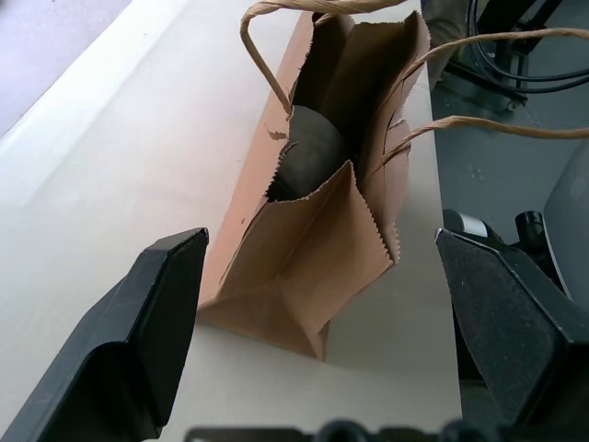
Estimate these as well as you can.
1. How far would I have to move to get from the spot at pixel (126, 179) to the spot at pixel (534, 399) in a straight line? Give it in mm. Just the number.
292
2. Camera distance of the spot at pixel (310, 365)? Give it in mm. Just the number.
225
3. Find the distance between the spot at pixel (151, 112) and the camera. Give it in mm. Just the number.
329
4. what is distance of the spot at pixel (534, 399) to the camera
Give it in mm. Just the number.
64
5. What's the distance from my viewpoint to the spot at pixel (58, 150)? Give it in mm. Just the number.
284
6. In this image, which is closer: the spot at pixel (95, 187) or the spot at pixel (520, 406)?
spot at pixel (520, 406)
7. If you measured straight from the spot at pixel (58, 150) to the spot at pixel (151, 112) with a ruler, what would you get? Give it in mm. Just the number.
84
8. How far away from the viewer does the spot at pixel (126, 179) sit? Give it in mm. Just the number.
288
